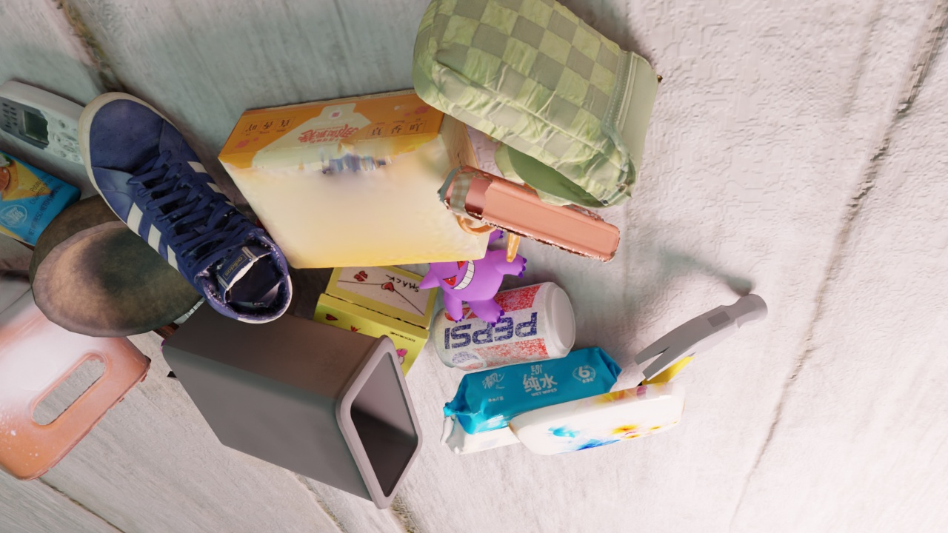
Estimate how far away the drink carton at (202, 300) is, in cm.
77.2
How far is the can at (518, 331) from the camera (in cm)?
71.4
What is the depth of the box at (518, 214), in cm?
55.3
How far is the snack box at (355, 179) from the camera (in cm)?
58.6
